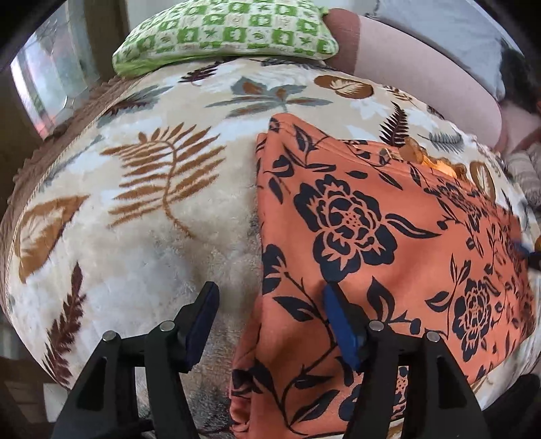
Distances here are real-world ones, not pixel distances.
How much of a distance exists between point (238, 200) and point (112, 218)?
116 mm

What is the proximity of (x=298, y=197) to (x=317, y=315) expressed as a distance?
0.249 ft

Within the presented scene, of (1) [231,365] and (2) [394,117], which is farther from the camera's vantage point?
(2) [394,117]

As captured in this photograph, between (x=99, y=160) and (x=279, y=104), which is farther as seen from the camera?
(x=279, y=104)

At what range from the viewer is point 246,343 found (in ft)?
0.339

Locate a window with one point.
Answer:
[51, 74]

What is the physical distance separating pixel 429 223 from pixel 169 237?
0.206 metres

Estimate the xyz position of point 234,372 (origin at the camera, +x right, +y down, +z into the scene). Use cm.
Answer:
(-1.9, 7.7, 9.4)

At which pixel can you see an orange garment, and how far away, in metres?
[372,236], 0.133 metres

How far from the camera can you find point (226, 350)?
0.110 meters

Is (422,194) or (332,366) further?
(422,194)

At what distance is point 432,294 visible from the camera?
0.109m

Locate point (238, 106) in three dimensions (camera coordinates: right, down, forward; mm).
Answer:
(-42, -169, 242)

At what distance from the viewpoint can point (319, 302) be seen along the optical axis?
110mm

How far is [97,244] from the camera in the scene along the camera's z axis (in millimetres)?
132

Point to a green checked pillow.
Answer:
(223, 34)

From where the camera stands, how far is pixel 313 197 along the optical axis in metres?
0.142

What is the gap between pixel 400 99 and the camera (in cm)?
35.1

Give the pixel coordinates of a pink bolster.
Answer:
(423,78)

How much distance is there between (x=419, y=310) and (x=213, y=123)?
0.896 feet

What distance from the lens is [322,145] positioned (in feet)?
0.549
